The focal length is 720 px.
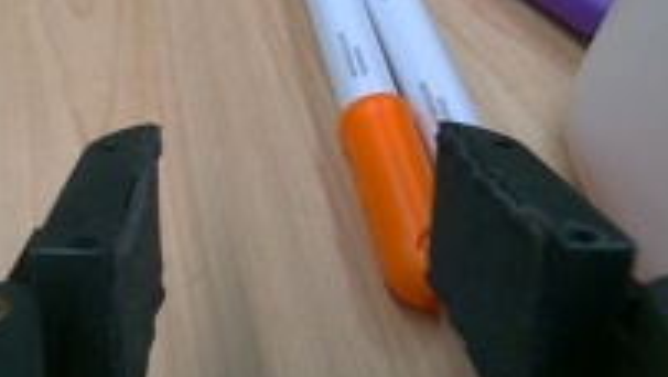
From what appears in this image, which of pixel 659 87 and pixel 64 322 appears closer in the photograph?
pixel 64 322

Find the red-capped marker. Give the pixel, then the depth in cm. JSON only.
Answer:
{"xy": [405, 31], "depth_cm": 18.1}

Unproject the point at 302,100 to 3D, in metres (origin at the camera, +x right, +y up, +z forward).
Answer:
(-0.008, 0.022, 0.181)

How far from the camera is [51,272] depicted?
68mm

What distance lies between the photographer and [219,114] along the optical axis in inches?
6.86

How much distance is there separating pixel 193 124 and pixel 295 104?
26 mm

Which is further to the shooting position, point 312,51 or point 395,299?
point 312,51

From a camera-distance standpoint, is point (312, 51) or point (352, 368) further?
point (312, 51)

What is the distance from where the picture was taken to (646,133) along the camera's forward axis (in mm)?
144

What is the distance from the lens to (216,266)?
151 millimetres

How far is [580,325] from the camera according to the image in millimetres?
78

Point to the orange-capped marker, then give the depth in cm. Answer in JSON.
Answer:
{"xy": [362, 84], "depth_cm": 17.0}

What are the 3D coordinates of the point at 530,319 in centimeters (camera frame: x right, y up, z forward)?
(2.0, -1.3, 7.9)

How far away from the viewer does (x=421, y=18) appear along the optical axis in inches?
7.29

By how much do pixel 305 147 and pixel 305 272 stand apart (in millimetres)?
33

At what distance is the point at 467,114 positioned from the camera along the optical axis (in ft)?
0.552

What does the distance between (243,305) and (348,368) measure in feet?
0.079

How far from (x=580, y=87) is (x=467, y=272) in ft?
0.289

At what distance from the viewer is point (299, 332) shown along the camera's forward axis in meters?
0.146
